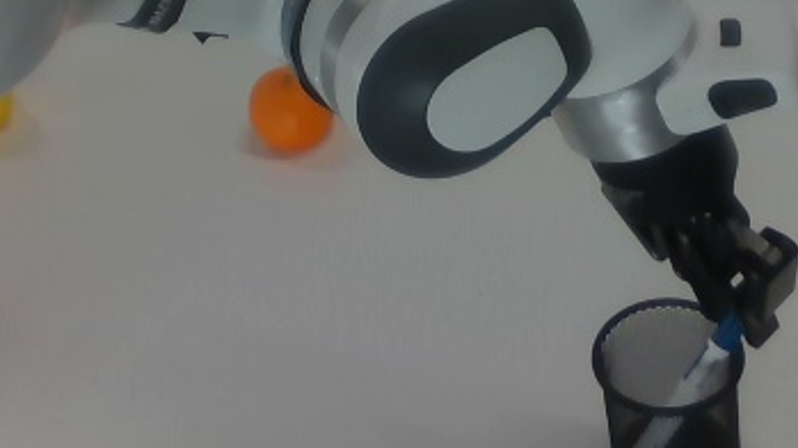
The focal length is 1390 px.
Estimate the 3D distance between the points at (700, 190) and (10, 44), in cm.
36.2
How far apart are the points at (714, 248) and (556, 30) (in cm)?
19.9
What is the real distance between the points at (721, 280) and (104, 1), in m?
0.36
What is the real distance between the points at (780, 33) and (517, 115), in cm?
14.9
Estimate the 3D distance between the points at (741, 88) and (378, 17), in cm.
18.4
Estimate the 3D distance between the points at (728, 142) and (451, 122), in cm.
18.7
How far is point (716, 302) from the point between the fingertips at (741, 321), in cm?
1.9
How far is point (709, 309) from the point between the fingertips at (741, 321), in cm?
2.0
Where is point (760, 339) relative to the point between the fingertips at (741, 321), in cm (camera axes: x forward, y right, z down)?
-2.4, 0.5, 0.5
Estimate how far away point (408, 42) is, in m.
0.60
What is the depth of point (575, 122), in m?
0.69
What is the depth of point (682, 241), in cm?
75.1
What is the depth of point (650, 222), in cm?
72.8
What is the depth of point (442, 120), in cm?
60.6
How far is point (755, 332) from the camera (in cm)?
79.5
